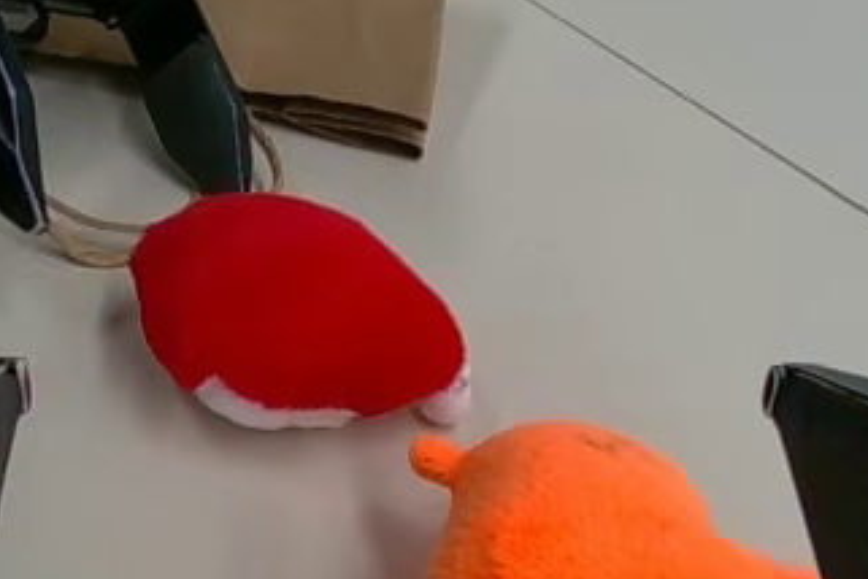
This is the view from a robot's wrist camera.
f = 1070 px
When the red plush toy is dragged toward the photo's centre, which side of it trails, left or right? left
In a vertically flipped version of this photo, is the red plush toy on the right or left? left
